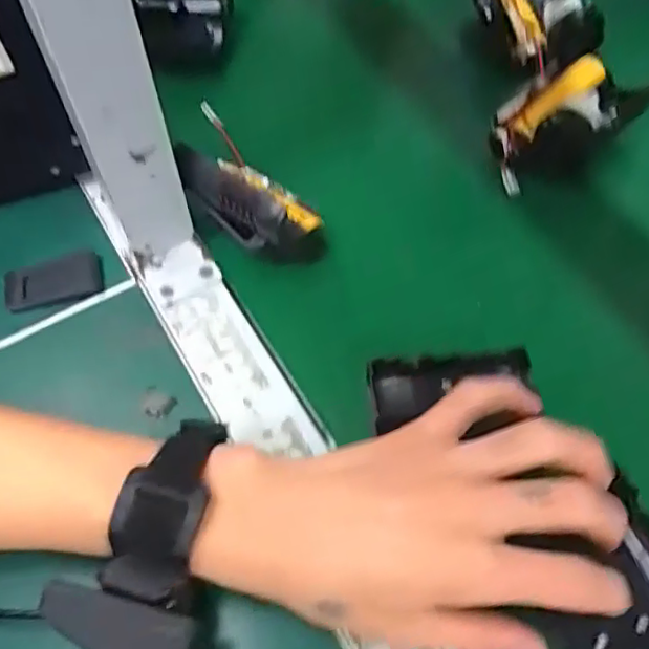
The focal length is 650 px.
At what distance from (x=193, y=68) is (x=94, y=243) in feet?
0.542

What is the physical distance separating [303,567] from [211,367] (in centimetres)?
14.4

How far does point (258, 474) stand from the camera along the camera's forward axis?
10.28 inches

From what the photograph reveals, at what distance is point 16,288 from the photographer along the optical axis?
365mm

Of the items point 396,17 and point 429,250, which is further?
point 396,17

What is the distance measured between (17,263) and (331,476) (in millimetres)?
242

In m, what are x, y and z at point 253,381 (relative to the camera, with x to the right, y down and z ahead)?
(-0.039, 0.032, 0.344)

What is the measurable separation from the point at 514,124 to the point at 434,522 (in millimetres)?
271

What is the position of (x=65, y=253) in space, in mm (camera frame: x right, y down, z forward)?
(-154, -40, 385)

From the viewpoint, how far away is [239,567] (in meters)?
0.238

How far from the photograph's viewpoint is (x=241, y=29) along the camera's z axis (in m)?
0.519

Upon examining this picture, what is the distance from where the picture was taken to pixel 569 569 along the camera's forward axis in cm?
24.2

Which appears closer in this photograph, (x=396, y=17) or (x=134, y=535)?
(x=134, y=535)

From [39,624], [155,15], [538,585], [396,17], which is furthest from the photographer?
[396,17]

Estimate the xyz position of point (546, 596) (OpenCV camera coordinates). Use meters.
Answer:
(0.084, 0.104, 0.240)

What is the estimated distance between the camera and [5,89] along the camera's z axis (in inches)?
13.85

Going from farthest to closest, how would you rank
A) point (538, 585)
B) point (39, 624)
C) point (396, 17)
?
point (396, 17) > point (39, 624) > point (538, 585)

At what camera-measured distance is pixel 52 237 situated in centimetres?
39.0

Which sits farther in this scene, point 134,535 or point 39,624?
point 39,624

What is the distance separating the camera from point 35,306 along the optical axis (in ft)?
1.200

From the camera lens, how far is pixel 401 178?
0.486 m

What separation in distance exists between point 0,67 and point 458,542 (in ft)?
1.055

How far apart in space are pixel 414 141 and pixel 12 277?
282 mm
